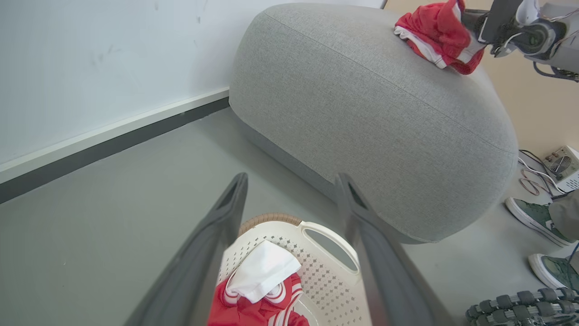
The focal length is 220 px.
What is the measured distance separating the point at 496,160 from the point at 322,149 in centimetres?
26.6

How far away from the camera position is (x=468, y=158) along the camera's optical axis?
32.0cm

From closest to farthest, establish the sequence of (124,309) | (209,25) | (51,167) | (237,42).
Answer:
(124,309)
(51,167)
(209,25)
(237,42)

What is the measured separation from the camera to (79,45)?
1.022 feet

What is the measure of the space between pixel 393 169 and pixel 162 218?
16.62 inches

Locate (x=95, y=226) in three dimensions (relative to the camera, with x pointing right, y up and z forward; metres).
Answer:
(-0.332, -0.091, 0.357)

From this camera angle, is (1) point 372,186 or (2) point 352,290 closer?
(2) point 352,290

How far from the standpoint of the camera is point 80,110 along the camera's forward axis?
36.7 cm

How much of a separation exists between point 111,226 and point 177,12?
0.41m

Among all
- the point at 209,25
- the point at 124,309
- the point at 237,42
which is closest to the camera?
the point at 124,309

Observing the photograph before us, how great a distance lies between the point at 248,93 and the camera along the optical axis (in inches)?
17.68

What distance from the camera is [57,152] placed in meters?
0.36

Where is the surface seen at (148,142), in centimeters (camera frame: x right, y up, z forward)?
(-32.6, 6.9, 49.5)

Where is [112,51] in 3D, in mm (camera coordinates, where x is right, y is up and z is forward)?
(-301, 203, 353)

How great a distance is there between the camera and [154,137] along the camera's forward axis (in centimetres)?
50.9

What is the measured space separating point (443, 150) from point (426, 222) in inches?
5.32

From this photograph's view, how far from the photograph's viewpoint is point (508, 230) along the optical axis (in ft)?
2.37

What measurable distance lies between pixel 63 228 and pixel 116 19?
34.6 centimetres

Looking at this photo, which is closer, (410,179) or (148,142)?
(410,179)

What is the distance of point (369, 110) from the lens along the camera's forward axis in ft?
1.17

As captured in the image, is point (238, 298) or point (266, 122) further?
point (266, 122)

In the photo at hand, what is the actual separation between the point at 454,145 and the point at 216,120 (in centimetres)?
54.8

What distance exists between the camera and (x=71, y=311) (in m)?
0.28
